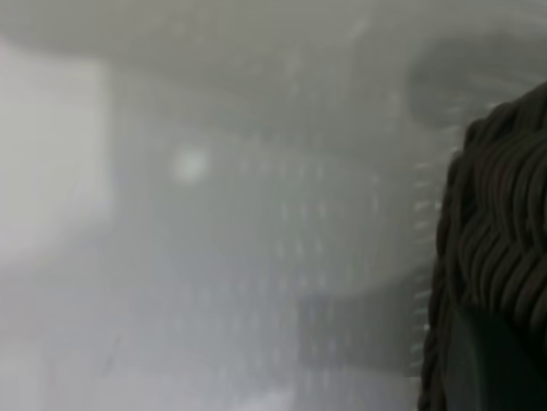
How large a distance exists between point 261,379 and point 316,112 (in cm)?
8.7

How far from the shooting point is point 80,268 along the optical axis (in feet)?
0.548

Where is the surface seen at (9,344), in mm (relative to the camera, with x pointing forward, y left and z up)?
(166, 73, -38)

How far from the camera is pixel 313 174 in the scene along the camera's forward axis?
181 mm

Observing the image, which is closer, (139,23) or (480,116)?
(139,23)

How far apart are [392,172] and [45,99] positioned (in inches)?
4.08

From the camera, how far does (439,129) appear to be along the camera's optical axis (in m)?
0.189

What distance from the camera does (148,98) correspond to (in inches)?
6.42

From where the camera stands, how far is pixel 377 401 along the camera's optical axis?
0.203 metres

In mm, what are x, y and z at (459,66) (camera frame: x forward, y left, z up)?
(186, -59, 44)

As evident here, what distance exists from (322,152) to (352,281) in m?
0.044

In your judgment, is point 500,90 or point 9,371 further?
point 500,90

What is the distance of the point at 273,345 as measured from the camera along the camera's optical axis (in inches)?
7.45

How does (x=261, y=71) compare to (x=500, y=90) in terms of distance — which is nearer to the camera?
(x=261, y=71)

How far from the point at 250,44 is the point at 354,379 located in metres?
0.115

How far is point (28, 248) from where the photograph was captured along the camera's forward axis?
0.163 metres

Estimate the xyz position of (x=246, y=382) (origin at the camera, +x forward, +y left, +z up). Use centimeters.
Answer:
(18.9, 0.9, -5.7)

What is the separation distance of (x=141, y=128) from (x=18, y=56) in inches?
1.36

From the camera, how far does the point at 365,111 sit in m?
0.181

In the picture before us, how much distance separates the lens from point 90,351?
17.2 cm
